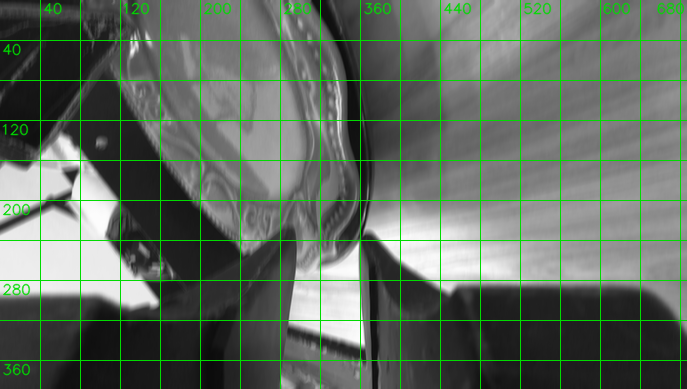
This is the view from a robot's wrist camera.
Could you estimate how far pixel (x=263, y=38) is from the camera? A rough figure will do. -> Somewhere near 14 cm.
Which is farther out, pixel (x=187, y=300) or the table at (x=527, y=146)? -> the table at (x=527, y=146)
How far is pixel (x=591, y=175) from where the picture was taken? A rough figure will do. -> The depth is 10 cm.
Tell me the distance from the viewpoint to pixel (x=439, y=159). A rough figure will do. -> Around 13 cm.
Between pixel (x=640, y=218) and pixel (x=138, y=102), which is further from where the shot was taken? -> Pixel (x=138, y=102) is further.
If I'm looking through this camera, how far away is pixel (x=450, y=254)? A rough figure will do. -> 15 cm or so.
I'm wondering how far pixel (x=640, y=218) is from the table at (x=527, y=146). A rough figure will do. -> Approximately 3 cm.
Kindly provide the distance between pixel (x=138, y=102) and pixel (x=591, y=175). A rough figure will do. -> It's about 24 cm.
